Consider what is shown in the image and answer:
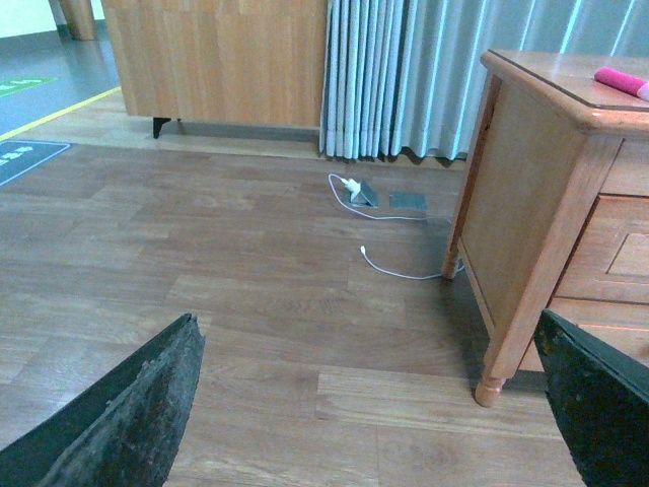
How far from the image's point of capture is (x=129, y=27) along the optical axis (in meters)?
1.506

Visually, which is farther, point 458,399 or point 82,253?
point 82,253

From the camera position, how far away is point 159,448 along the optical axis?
0.082 meters

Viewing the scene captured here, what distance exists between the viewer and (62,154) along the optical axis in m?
1.523

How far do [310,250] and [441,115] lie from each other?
83.3cm

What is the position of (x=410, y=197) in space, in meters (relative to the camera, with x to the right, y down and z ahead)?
(0.295, -0.176, 1.382)

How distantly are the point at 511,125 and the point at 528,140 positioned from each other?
9.2 centimetres

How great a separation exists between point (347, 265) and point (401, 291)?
15.8 centimetres

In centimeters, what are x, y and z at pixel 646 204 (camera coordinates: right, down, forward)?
(37.1, -5.1, 46.1)

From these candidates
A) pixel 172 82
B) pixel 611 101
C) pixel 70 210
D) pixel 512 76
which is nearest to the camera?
pixel 611 101

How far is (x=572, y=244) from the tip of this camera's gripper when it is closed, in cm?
48.8

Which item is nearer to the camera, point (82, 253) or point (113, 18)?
point (82, 253)

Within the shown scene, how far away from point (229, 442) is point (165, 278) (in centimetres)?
47.0

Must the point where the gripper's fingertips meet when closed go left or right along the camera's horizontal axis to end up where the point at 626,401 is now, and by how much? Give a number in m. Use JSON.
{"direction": "right", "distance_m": 0.043}

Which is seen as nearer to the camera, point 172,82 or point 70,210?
point 70,210

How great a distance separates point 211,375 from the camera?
746 millimetres

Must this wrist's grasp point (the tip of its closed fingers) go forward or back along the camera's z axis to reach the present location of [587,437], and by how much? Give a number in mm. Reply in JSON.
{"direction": "back", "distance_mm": 22}

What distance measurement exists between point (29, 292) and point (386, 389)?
0.817m

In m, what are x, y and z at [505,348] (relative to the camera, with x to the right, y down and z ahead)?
(0.275, 0.151, 0.610)

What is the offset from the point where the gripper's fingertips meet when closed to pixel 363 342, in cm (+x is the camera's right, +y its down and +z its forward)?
(7.1, 17.4, 73.3)

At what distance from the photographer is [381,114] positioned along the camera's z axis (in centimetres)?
149.8

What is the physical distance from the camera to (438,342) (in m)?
0.840

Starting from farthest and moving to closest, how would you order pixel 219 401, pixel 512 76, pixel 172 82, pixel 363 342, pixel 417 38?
pixel 172 82
pixel 417 38
pixel 363 342
pixel 219 401
pixel 512 76

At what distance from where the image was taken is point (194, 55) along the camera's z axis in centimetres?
153.7

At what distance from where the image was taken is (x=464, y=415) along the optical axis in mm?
693

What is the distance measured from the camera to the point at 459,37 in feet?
4.497

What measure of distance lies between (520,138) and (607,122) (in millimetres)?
203
